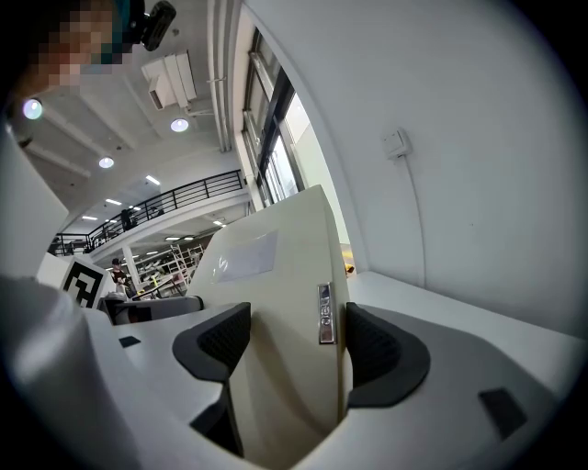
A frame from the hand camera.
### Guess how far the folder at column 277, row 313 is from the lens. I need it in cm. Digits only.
8.7

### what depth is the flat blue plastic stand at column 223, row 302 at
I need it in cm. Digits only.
Not in view

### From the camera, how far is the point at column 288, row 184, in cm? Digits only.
201.0

